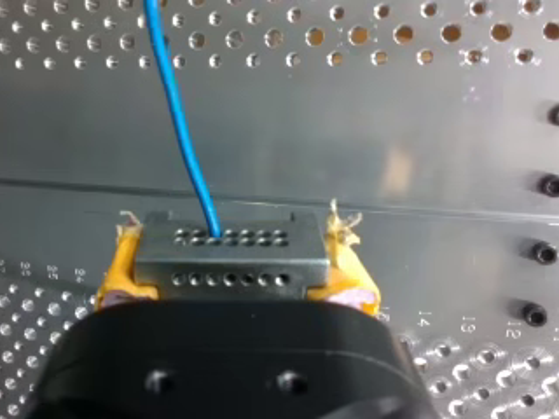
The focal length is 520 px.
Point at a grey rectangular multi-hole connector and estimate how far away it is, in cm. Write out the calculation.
Pixel: (264, 262)
Edges: (137, 255), (325, 257)
Size in the image = sqrt((325 - 137)^2 + (257 - 255)^2) = 188 px
Physical size ≈ 4.1 cm
Depth = focal length * physical size / size in the image = 520 * 4.1 / 188 = 11.3 cm
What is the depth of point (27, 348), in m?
0.35
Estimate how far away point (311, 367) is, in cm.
7.5
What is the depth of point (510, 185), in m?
0.24
